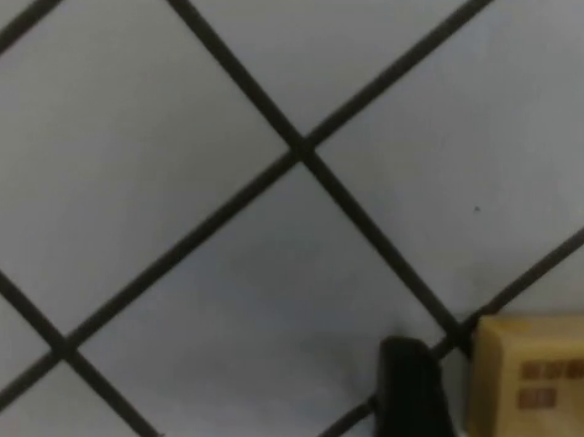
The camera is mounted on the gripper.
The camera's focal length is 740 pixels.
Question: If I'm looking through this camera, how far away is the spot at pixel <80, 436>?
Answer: Roughly 13.0 centimetres from the viewpoint.

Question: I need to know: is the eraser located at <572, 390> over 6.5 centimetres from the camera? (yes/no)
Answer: Yes.

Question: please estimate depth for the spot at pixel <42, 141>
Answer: It's 12.0 centimetres away.

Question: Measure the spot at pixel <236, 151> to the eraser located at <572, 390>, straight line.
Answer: They're about 6.6 centimetres apart.

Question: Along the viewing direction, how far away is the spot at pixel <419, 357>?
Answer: It's 10.7 centimetres away.

